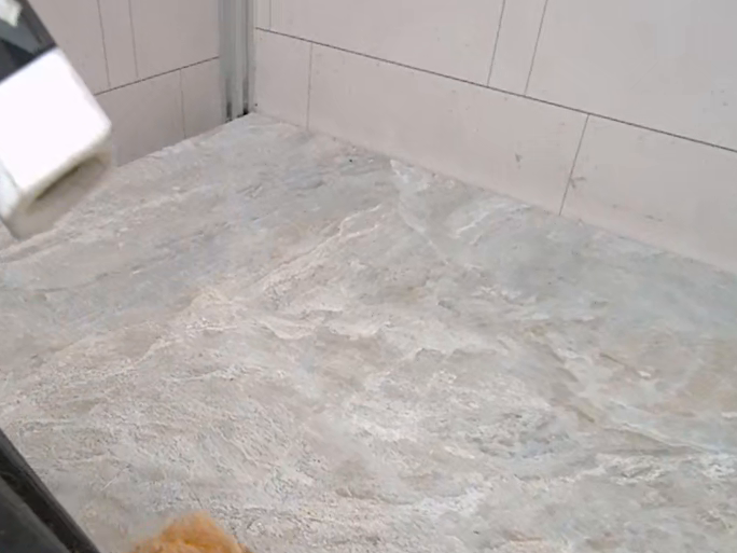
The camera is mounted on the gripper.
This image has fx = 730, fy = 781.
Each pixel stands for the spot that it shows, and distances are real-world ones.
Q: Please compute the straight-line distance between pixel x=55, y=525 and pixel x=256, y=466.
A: approx. 23.7 cm
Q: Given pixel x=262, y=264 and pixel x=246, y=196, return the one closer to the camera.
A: pixel x=262, y=264
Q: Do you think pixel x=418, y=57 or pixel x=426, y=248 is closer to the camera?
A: pixel x=426, y=248
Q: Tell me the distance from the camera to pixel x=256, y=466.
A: approx. 40.5 cm
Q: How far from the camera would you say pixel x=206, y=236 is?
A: approx. 62.8 cm
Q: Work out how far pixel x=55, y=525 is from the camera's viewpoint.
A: approx. 17.3 cm
